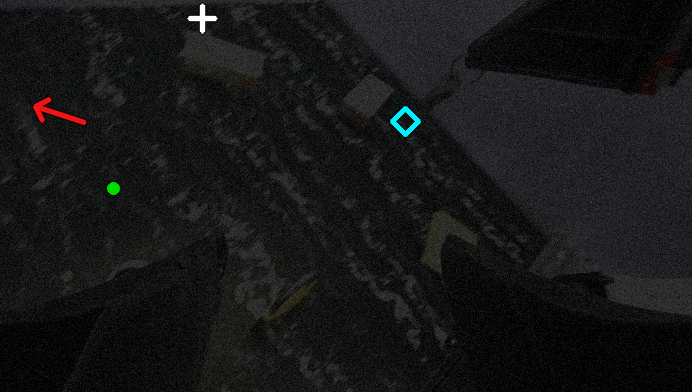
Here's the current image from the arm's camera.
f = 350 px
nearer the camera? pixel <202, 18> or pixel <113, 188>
pixel <113, 188>
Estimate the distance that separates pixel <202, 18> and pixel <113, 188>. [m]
0.383
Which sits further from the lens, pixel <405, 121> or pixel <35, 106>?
pixel <405, 121>
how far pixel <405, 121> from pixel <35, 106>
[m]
0.562
